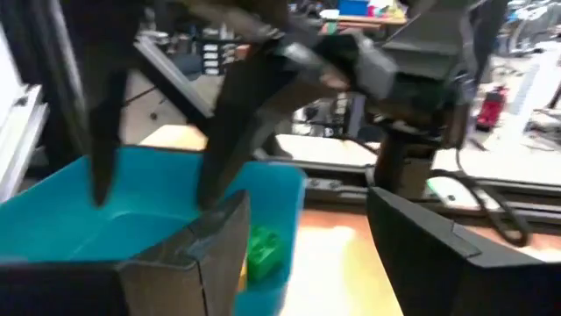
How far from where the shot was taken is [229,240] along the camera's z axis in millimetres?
76

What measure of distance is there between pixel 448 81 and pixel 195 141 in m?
0.34

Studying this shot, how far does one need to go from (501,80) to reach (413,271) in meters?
3.52

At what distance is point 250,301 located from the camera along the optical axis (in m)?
0.15

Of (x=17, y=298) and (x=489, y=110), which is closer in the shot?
(x=17, y=298)

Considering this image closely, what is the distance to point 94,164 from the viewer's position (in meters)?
0.09

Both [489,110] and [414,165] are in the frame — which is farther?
[489,110]

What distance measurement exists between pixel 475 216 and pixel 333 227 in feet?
0.47

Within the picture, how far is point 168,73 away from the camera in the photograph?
0.841ft

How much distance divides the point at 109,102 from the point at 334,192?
231mm

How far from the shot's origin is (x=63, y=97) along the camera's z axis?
0.27 metres

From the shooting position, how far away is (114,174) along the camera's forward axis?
0.320ft

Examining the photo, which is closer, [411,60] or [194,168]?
[411,60]

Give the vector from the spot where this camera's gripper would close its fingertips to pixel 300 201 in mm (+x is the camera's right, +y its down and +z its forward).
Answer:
(4, 13, 103)

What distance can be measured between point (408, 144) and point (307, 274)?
148mm

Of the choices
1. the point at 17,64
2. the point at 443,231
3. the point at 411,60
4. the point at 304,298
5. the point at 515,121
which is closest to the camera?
the point at 443,231

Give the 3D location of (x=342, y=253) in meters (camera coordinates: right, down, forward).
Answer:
(0.053, 0.081, 0.245)

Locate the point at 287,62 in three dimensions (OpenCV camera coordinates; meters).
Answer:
(0.003, -0.038, 0.114)

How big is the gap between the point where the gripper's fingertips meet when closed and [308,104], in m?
0.04

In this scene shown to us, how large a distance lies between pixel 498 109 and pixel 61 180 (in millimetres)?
3388

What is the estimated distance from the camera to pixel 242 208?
0.291 feet

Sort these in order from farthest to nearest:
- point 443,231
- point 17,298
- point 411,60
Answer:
point 411,60
point 443,231
point 17,298

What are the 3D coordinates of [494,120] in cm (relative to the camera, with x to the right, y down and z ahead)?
(209.0, -36.7, 275.2)

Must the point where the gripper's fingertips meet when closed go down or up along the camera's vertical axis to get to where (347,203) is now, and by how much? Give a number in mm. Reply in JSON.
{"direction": "down", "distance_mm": 27}

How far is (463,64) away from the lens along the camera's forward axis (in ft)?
0.73

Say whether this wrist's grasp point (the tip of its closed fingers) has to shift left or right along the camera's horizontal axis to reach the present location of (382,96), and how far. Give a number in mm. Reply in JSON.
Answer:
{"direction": "right", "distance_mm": 40}

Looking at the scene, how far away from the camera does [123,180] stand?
26.9 centimetres
